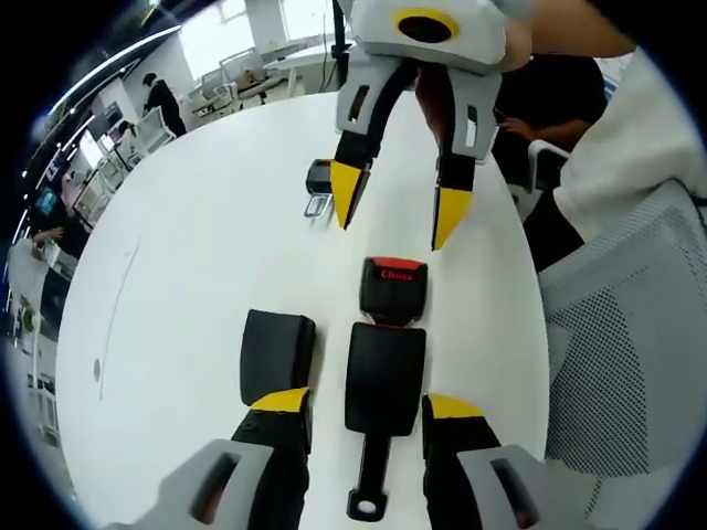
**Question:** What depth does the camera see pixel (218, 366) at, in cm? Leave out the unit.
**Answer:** 17.0

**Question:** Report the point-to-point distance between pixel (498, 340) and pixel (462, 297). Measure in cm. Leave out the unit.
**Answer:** 5.0

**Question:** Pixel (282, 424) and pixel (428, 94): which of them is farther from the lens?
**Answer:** pixel (428, 94)

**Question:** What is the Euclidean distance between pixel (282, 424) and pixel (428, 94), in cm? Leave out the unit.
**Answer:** 22.2

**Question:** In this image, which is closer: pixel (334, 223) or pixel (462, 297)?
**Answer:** pixel (462, 297)

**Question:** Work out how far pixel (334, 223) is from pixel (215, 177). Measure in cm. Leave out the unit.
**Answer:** 24.0

